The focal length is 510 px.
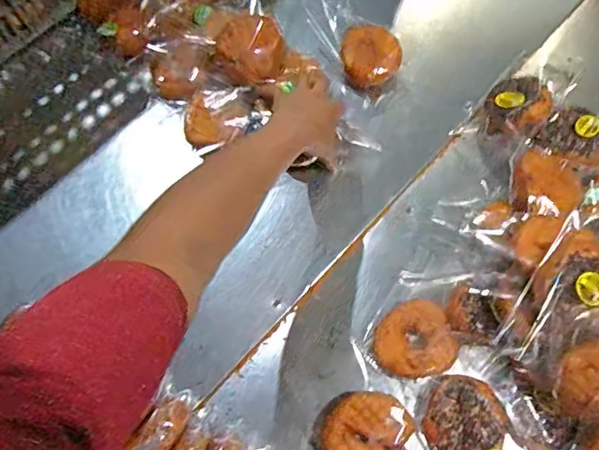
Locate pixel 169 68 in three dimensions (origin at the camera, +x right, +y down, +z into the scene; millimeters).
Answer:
(-195, -238, 806)

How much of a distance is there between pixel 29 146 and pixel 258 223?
1.343 feet

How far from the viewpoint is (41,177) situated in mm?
834

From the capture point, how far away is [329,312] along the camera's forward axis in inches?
26.17

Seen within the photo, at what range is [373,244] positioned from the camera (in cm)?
69.7

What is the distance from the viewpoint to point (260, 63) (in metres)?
0.734

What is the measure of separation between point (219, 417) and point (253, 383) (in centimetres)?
5.7

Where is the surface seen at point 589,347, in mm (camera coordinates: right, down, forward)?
(298, 126, 492)

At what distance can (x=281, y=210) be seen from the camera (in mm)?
716

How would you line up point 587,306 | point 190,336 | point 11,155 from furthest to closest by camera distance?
point 11,155 → point 190,336 → point 587,306

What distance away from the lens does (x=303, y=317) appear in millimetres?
669

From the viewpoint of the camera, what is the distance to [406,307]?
62.1 centimetres

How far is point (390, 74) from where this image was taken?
777mm

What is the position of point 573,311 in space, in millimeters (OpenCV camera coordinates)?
(288, 91, 507)

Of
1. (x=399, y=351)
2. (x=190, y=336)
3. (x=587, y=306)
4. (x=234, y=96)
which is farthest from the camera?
(x=234, y=96)

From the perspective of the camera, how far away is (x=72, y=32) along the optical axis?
89.7 cm

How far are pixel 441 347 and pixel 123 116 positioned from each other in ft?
1.996

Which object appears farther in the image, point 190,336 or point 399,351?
point 190,336

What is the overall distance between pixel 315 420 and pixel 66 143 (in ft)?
1.910

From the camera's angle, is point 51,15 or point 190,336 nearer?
point 190,336

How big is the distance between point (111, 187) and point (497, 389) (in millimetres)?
633

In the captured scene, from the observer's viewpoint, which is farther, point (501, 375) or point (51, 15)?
point (51, 15)

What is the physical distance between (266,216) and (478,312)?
0.311 meters
